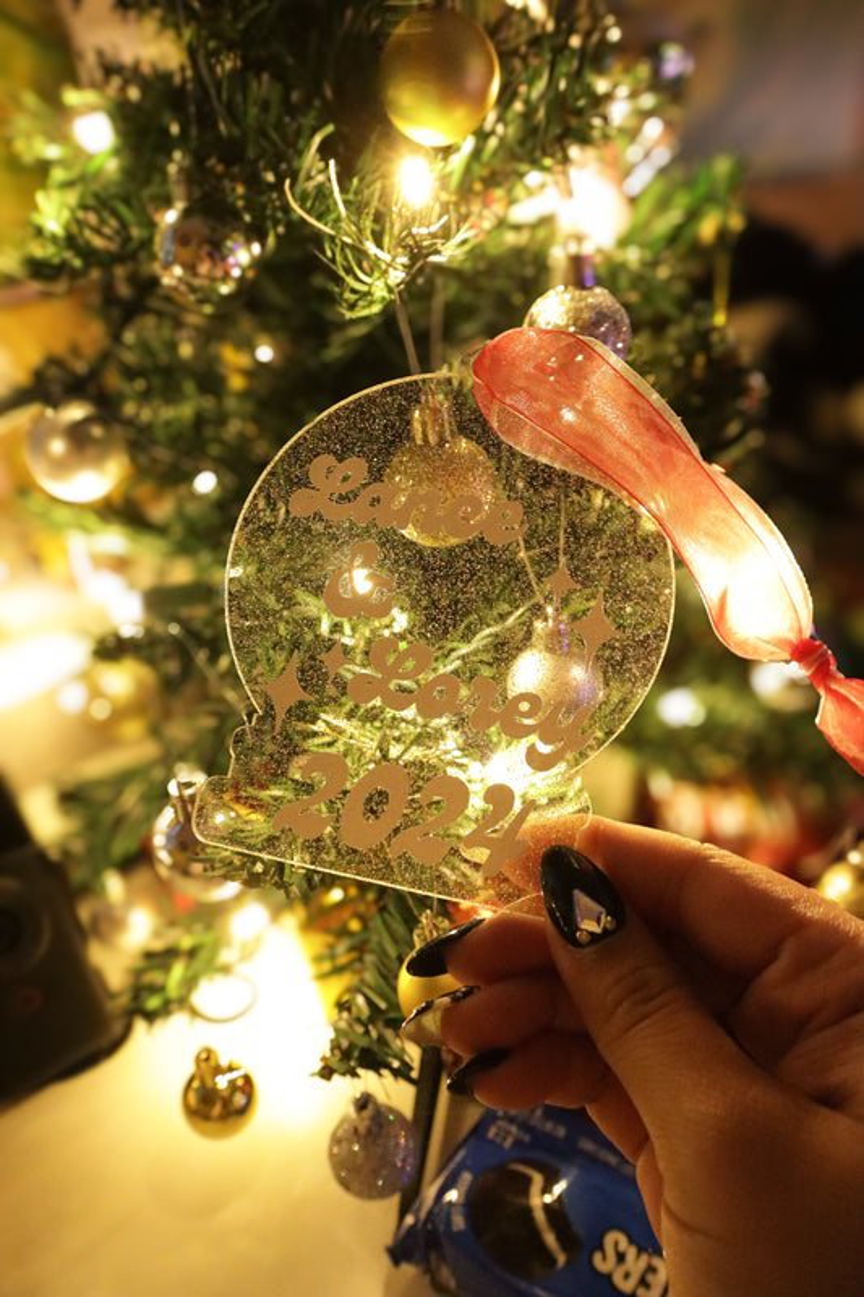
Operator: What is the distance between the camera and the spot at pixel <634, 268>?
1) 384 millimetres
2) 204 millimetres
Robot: 1
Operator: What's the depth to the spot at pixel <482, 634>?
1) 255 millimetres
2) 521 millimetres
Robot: 1
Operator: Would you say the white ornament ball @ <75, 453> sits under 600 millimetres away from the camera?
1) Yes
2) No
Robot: 1
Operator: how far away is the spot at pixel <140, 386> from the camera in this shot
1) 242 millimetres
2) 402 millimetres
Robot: 2
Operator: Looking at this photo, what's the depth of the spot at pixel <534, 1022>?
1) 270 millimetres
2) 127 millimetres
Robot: 1
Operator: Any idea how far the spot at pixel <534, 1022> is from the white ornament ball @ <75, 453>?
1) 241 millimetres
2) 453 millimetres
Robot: 1
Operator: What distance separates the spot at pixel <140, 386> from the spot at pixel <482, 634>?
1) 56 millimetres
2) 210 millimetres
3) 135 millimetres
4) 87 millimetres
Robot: 2
